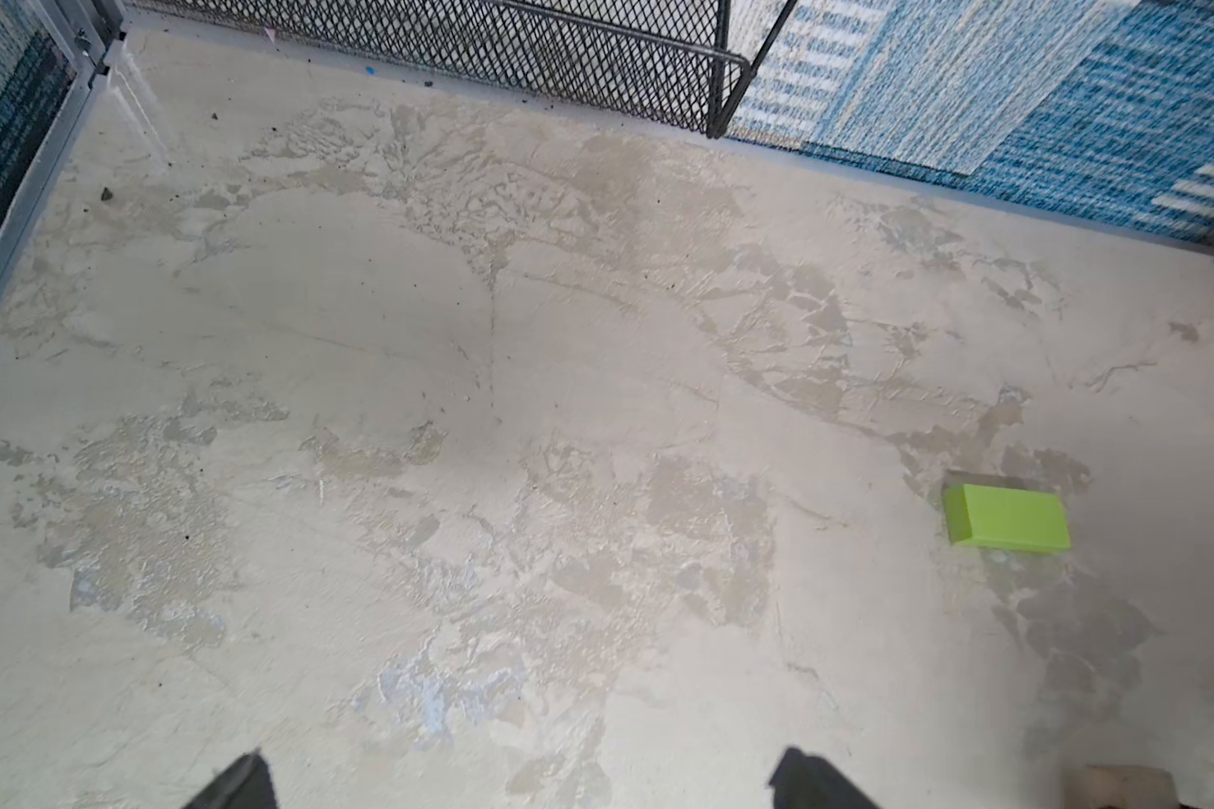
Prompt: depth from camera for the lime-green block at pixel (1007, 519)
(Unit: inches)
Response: 12

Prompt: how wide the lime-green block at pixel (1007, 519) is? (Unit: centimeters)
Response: 3

